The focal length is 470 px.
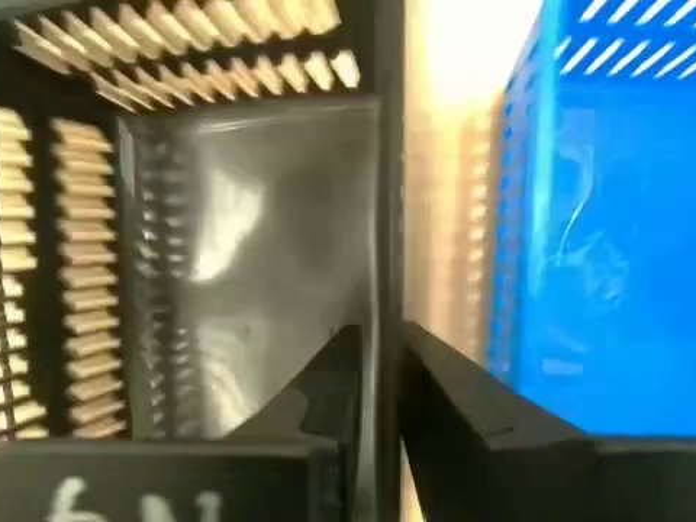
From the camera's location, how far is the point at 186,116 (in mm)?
154

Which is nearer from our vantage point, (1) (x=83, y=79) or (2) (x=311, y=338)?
(1) (x=83, y=79)

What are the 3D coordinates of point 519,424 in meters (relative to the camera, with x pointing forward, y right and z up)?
(0.062, 0.022, -0.021)

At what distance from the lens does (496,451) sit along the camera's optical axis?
56 millimetres

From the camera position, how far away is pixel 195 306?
0.534 ft

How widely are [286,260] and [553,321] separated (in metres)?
0.09

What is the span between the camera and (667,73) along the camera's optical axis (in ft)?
0.47

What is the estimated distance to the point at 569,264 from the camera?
0.16 metres

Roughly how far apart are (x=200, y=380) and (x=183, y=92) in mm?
97

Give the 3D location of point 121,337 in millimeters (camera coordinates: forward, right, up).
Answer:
(158, -78, -26)

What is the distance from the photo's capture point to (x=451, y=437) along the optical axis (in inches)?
2.76

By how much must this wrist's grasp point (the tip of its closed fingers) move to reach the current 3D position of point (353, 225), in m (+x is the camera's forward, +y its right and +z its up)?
(0.039, -0.005, 0.030)

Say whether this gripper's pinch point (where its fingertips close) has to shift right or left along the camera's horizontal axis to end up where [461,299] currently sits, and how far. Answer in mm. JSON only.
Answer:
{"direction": "right", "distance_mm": 31}

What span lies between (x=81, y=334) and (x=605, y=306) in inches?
6.77

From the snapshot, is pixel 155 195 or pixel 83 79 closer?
pixel 83 79

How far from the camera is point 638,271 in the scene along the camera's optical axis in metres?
0.16

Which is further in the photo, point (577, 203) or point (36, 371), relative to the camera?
point (577, 203)

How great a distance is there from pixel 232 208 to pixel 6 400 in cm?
8.4

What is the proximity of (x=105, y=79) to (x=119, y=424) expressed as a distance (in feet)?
0.37

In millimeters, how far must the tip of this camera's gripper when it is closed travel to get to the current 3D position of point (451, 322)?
55

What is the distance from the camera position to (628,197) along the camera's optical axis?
0.514 feet

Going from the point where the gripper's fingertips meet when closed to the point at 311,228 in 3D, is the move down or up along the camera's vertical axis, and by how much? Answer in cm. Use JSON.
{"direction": "up", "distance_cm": 3.0}

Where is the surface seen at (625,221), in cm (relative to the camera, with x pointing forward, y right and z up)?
(15.8, 9.2, 1.3)

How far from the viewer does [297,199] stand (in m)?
0.15

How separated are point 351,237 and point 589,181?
81 millimetres
